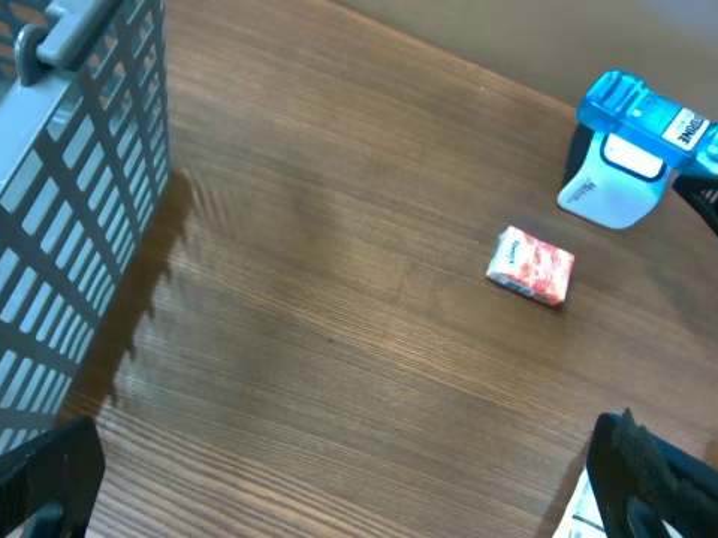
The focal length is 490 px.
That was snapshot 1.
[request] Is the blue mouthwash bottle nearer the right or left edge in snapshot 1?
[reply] right
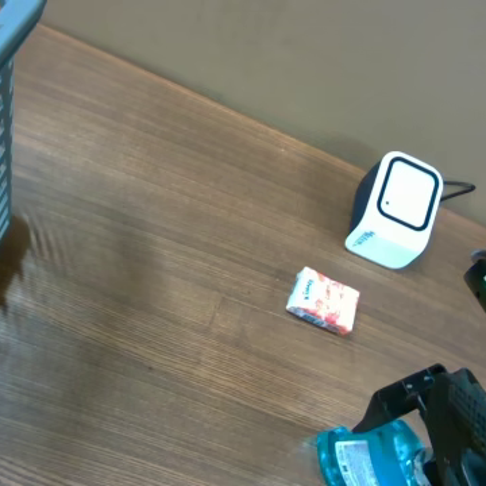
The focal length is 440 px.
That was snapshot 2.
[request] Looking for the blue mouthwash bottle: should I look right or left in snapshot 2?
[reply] right
